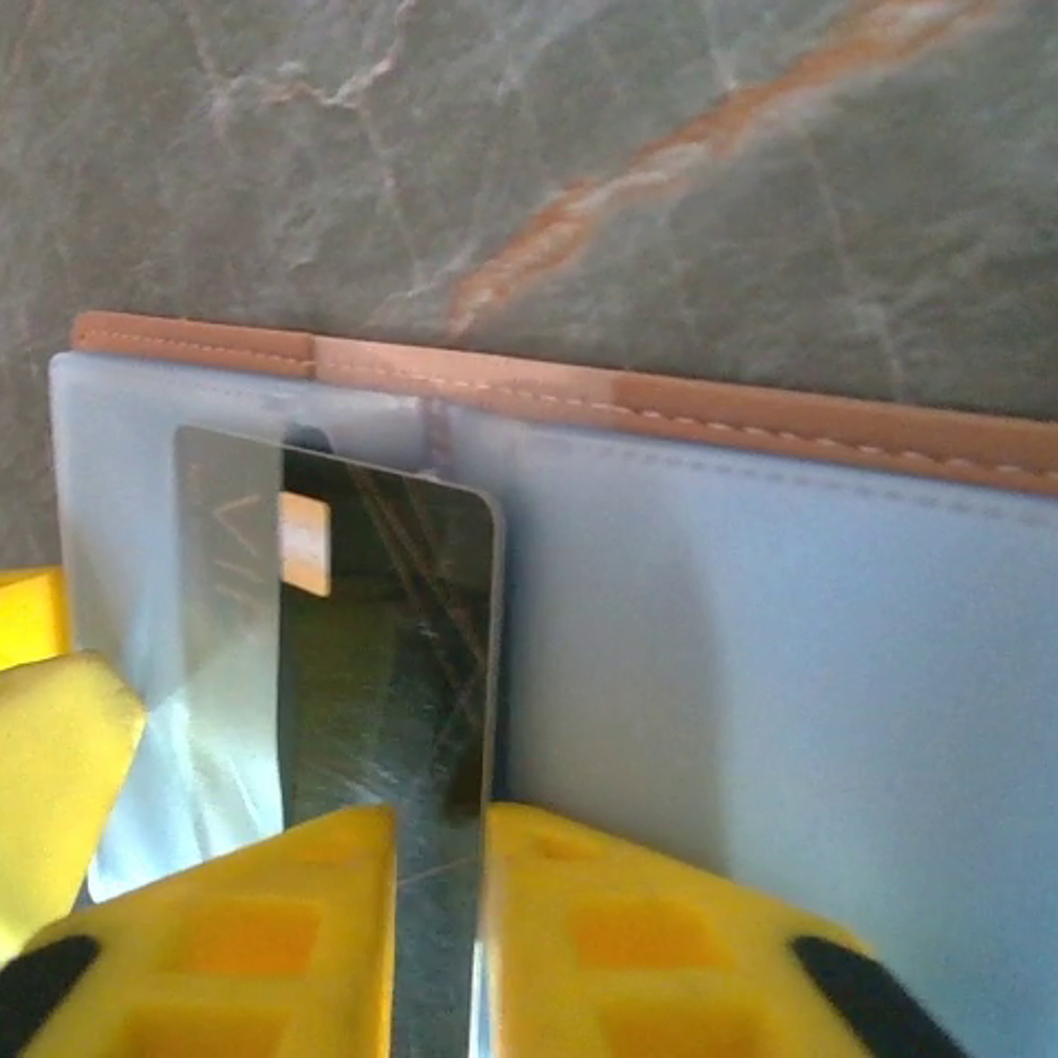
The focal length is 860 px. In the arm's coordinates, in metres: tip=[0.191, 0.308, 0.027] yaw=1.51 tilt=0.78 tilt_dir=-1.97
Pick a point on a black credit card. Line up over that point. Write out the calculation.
Black credit card: at (389, 640)
Spot straight below the gripper: (445, 845)
Gap right in the picture ≈ -0.007 m
Gap up in the picture ≈ 0.022 m
Picture right, in the arm's axes = (cos(yaw), sin(yaw)) = (cos(1.51), sin(1.51)) = (0.061, 0.998)
Picture up, in the arm's axes = (-sin(yaw), cos(yaw)) = (-0.998, 0.061)
Move = gap right × picture right + gap up × picture up = -0.007 × (0.061, 0.998) + 0.022 × (-0.998, 0.061) = (-0.022, -0.006) m
Goal = tip + move = (0.191, 0.308) + (-0.022, -0.006) = (0.169, 0.302) m
Distance to move = √((-0.022)² + (-0.006)²) = 0.023 m
Lined up before the move (within 0.02 m)? 0.023 ≥ 0.02, so no
